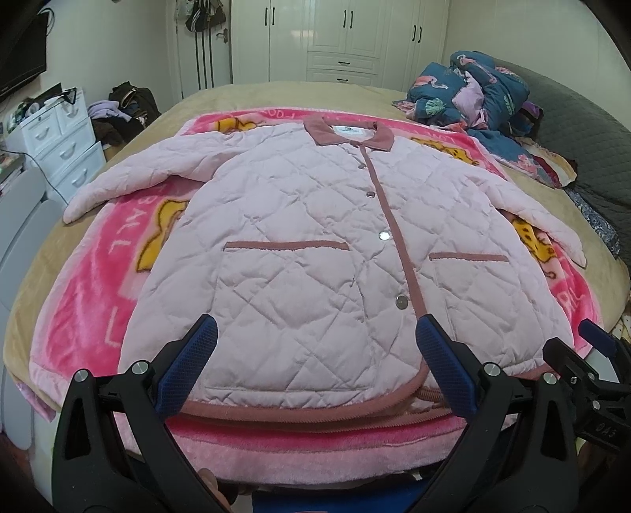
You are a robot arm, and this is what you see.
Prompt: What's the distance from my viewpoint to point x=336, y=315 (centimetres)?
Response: The depth of point x=336, y=315 is 22.0 cm.

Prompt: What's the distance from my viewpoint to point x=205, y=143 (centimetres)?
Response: The depth of point x=205, y=143 is 45.5 cm.

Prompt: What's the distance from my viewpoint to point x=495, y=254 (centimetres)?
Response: The depth of point x=495, y=254 is 29.0 cm.

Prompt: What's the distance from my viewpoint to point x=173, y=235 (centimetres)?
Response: The depth of point x=173, y=235 is 27.9 cm.

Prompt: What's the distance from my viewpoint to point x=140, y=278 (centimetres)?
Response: The depth of point x=140, y=278 is 26.3 cm.

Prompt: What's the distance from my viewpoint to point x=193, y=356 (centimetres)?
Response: The depth of point x=193, y=356 is 8.3 cm.

